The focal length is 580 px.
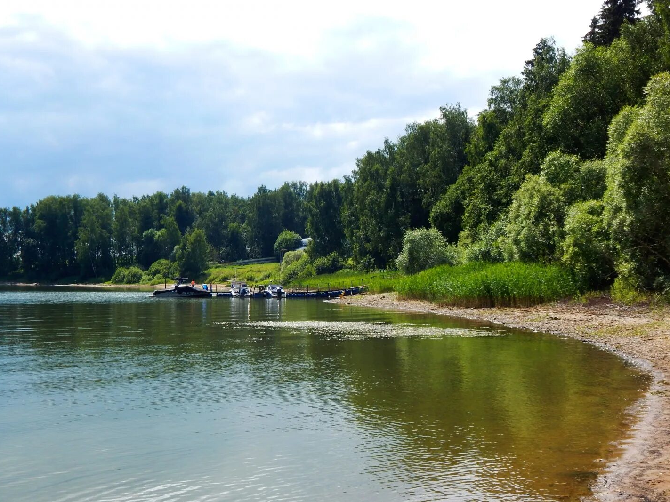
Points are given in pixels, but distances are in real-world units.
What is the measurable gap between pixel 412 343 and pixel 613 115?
3629 cm

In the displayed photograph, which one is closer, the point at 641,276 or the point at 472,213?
the point at 641,276

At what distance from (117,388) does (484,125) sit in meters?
67.9

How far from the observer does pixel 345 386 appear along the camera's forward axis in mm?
18616

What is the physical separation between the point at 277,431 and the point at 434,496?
4961 millimetres

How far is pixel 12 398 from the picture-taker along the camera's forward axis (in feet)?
56.9

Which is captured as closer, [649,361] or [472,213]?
[649,361]

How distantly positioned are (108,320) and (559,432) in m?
40.9

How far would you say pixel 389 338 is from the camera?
101 feet

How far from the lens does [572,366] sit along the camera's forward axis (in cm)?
2075

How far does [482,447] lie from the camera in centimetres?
1222

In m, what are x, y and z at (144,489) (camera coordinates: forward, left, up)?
(10.17, 3.34, -4.19)

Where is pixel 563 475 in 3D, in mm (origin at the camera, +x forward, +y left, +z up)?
(10347, -4033, -3976)

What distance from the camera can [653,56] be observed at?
49.6 meters

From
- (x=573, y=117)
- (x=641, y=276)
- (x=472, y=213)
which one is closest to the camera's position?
(x=641, y=276)

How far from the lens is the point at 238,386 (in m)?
18.8

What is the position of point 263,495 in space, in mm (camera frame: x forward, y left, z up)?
(9890, 1210, -4164)

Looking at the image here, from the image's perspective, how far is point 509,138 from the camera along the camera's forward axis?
69.7 metres

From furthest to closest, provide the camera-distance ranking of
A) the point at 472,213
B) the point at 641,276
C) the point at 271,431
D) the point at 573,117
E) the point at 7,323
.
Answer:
1. the point at 472,213
2. the point at 573,117
3. the point at 7,323
4. the point at 641,276
5. the point at 271,431

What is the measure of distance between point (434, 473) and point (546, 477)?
1970 millimetres

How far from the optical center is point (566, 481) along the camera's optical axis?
397 inches

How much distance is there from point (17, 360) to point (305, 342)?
43.5ft

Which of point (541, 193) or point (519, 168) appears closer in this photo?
point (541, 193)
